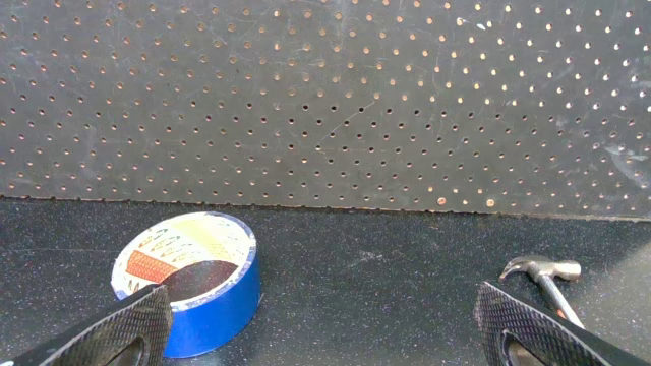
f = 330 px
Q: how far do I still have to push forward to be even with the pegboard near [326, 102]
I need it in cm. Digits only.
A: 22.8
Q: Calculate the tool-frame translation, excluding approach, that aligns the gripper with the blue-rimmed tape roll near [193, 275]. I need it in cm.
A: left by 10.8, down by 11.8
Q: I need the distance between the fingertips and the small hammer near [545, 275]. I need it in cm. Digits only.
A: 24.7
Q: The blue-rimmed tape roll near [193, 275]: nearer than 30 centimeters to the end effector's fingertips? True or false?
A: true
